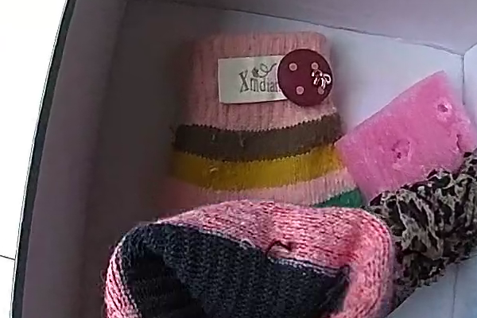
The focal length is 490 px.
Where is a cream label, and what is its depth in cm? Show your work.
Pixel: (249, 82)
Edges: (218, 81), (275, 77)
Apparent size = sqrt((275 - 218)^2 + (81 - 77)^2) = 57 px
Real size ≈ 2.8 cm
Depth = focal length * real size / apparent size = 490 * 2.8 / 57 = 24.1 cm
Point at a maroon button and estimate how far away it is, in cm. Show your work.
Pixel: (307, 76)
Edges: (305, 48), (305, 106)
Apparent size = 106 - 48 = 58 px
Real size ≈ 2.9 cm
Depth = focal length * real size / apparent size = 490 * 2.9 / 58 = 24.5 cm
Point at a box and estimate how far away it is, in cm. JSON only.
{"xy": [84, 36], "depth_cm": 17.5}
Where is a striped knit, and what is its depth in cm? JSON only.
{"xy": [255, 132], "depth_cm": 23.4}
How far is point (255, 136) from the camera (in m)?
0.234
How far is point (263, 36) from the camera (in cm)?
23.4
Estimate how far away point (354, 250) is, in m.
0.099
